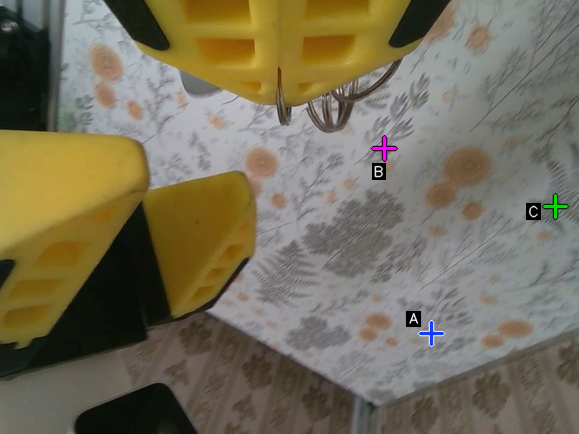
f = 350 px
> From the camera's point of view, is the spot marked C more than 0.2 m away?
Yes
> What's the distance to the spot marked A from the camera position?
Somewhere near 0.523 m.
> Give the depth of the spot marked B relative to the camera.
I'd say 0.364 m.
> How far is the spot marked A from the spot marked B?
Just about 0.314 m.
